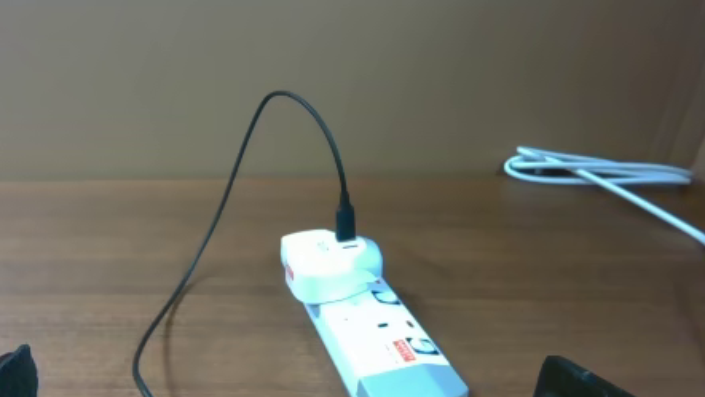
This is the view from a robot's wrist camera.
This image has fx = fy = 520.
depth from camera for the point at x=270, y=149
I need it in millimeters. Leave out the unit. 616
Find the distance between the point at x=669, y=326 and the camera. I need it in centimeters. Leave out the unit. 42.3
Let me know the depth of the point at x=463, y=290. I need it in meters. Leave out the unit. 0.445
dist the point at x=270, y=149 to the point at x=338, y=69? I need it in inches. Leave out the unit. 4.9
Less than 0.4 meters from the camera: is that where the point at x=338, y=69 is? No
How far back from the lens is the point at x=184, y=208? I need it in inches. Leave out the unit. 21.4
